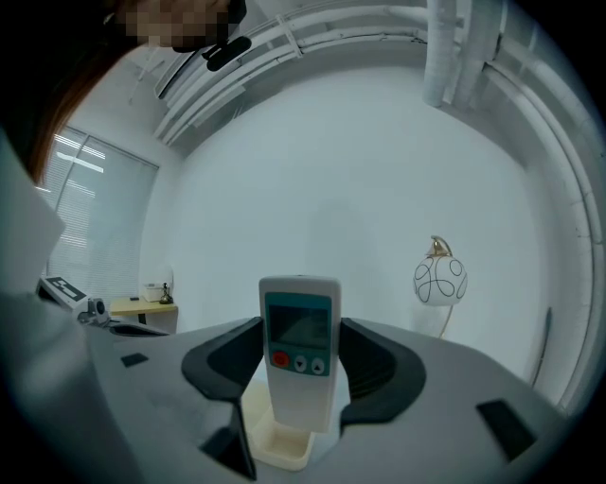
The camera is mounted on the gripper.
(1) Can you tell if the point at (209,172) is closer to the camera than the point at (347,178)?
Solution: no
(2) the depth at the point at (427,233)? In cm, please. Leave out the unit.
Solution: 43.3
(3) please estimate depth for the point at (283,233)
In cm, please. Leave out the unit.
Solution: 67.0
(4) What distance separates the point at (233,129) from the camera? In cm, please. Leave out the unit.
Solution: 107.0
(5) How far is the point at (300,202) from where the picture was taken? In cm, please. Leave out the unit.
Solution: 66.0
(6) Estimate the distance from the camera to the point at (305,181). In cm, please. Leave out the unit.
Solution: 66.5
